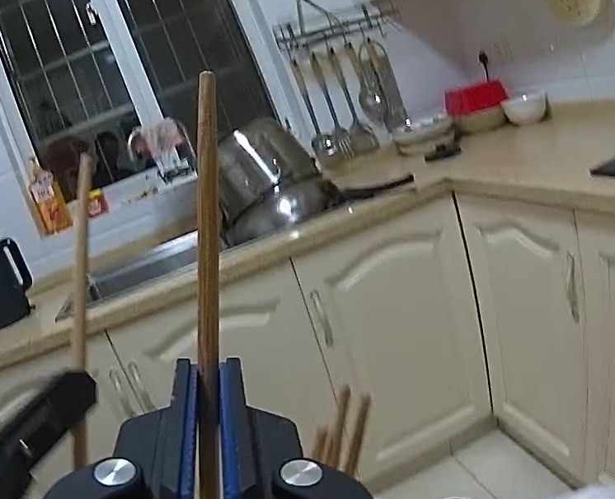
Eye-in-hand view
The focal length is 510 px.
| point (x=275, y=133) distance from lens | 1.34 metres |
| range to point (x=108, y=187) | 1.55 metres |
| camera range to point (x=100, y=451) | 1.03 metres |
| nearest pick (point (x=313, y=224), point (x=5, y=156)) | Point (x=313, y=224) |
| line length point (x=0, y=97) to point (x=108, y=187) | 0.48 metres |
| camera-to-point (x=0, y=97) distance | 1.38 metres |
